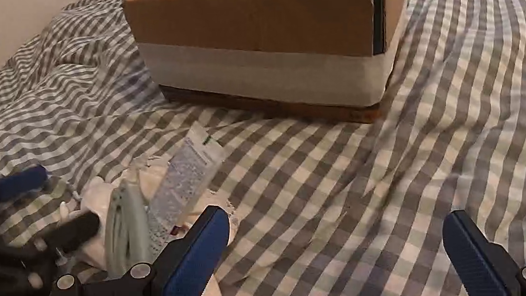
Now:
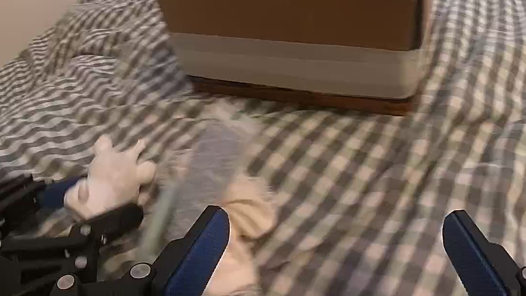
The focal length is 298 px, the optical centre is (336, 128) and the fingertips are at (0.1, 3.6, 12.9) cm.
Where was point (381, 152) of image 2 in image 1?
[344, 163]
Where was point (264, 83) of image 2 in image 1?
[230, 93]
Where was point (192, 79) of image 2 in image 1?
[163, 88]
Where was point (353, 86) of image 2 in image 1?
[317, 94]
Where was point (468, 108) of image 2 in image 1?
[440, 114]
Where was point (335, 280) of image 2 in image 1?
out of view
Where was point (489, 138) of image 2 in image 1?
[462, 146]
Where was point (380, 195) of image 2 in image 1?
[340, 209]
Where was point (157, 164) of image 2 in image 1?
[127, 175]
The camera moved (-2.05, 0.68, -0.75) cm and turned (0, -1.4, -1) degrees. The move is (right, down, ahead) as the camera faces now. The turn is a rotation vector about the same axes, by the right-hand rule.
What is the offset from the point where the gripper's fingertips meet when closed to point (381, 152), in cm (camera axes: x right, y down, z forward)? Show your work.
In image 1: (344, 163)
Lens distortion: small
Corrected for the turn = (344, 163) rotated by (0, 1.4, 1) degrees = (351, 163)
Shift in x = 351 - 381 = -30 px
Pixels from centre = 351 - 336 = 15 px
Depth = (focal length * move right - pixels from centre * move ahead) / shift = (298 * (-2.05) - 15 * (-0.75)) / (-30) = (-610.9 - (-11.25)) / (-30) = -599.65 / (-30) = 20.0 cm
Right of the camera = (x - centre x) * depth / focal length = (381 - 336) * 20.0 / 298 = 3.0 cm
Down from the camera = (y - centre y) * depth / focal length = (152 - 128) * 20.0 / 298 = 1.6 cm
Offset = (right, down, depth) - fingertips = (3.0, 1.6, 20.0) - (0.1, 3.6, 12.9) = (2.9, -2.0, 7.1) cm
Between the fingers? no
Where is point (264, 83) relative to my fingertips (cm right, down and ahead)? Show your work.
In image 1: (230, 93)
Lens distortion: too large to triangulate
Depth by eye ~ 23.5 cm
Right of the camera ~ -5.8 cm
Down from the camera ~ -3.7 cm
Offset = (right, down, depth) - fingertips = (-5.8, -3.7, 23.5) - (0.1, 3.6, 12.9) = (-5.9, -7.3, 10.6) cm
Between the fingers? no
